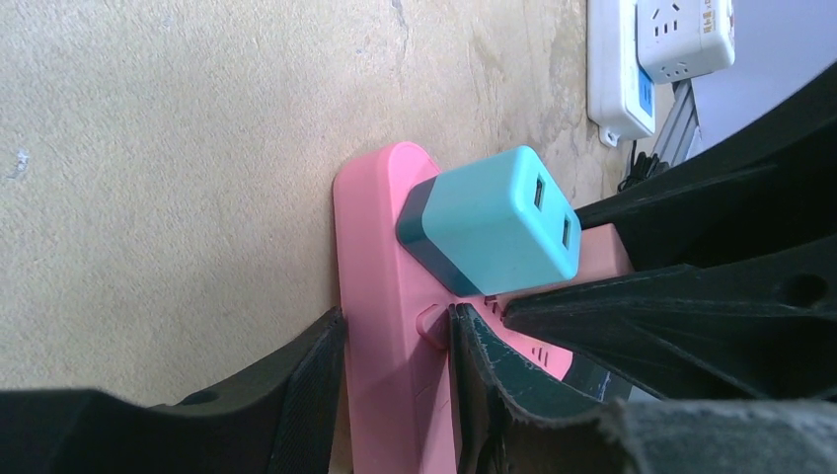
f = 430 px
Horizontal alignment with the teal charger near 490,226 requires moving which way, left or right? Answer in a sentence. For the teal charger near 490,226, it's right.
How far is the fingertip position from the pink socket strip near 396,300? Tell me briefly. 14 mm.
